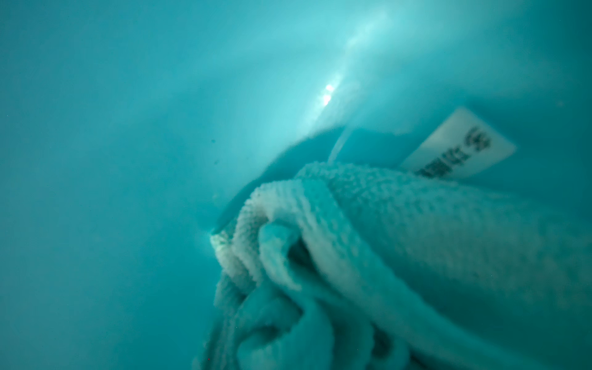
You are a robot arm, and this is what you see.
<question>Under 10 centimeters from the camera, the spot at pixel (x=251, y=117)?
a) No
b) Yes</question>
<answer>b</answer>
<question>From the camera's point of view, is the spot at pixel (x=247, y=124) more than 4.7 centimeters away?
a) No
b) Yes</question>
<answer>b</answer>
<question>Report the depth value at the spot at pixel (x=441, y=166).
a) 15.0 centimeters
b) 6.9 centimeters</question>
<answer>b</answer>
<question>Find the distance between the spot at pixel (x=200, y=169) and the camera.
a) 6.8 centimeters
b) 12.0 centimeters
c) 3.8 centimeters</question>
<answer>a</answer>
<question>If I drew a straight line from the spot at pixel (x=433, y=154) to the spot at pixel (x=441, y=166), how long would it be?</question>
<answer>0.5 centimeters.</answer>
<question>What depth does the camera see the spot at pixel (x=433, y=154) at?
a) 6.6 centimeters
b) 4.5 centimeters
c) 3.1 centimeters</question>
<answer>a</answer>
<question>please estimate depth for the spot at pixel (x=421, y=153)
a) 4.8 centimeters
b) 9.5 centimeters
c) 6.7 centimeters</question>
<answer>c</answer>
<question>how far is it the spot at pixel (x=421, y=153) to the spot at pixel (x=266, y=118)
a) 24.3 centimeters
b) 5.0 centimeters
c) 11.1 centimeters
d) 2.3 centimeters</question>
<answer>b</answer>
